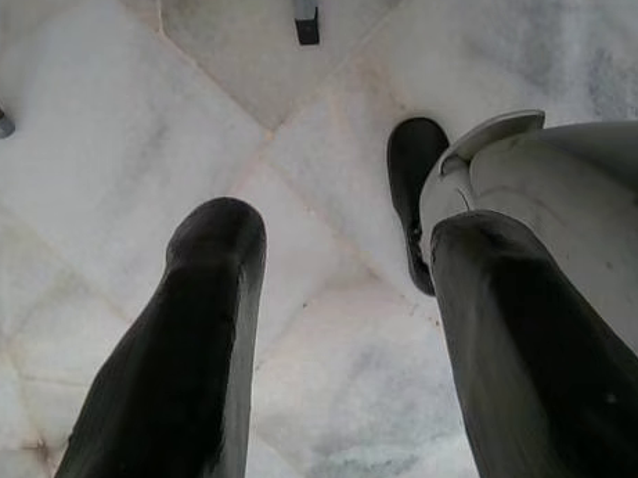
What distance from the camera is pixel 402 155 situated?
593 mm

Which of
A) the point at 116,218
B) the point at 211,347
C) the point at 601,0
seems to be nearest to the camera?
the point at 211,347

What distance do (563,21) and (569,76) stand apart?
0.057 metres

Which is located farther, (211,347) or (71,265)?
(71,265)

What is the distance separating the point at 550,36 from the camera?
1.895ft

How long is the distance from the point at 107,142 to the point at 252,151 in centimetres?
16.9

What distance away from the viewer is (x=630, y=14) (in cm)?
56.9

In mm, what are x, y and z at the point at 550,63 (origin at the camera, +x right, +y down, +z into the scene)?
(243, -185, 583)

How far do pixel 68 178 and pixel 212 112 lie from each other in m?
0.189

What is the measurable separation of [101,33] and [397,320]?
0.462m

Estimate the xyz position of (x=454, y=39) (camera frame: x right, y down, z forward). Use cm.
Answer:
(14.3, -21.0, 58.3)

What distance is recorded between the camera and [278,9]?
0.589m

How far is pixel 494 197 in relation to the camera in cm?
21.2

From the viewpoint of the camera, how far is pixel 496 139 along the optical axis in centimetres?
28.1

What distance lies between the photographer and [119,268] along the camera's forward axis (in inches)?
26.00

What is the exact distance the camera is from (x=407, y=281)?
0.635 metres
